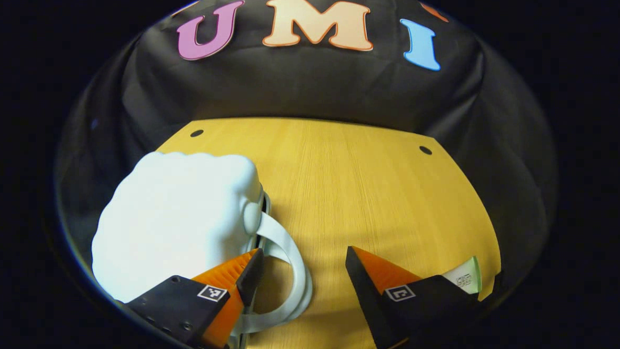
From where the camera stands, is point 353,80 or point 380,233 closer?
point 380,233

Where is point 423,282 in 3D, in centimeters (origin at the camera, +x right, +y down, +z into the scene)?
(6.5, 6.8, 5.9)

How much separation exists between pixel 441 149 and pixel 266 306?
2.673 feet

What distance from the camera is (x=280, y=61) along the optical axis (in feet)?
1.451

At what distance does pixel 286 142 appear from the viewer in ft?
1.605

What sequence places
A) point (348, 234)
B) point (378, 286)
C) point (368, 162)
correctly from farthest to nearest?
point (368, 162), point (348, 234), point (378, 286)

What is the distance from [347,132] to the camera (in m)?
0.561

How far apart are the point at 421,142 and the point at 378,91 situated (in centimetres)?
28.9

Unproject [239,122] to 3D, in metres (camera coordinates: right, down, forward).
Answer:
(-0.269, -0.232, 0.583)

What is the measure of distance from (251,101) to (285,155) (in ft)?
1.085

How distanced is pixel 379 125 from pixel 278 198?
1.708 feet

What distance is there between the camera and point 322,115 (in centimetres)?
61.0

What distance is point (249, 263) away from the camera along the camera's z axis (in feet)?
0.348

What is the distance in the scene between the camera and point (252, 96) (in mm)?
552

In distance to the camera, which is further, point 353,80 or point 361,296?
point 353,80

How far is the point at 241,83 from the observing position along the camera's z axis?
1.648ft

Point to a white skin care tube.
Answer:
[463, 277]

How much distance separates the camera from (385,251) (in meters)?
0.246
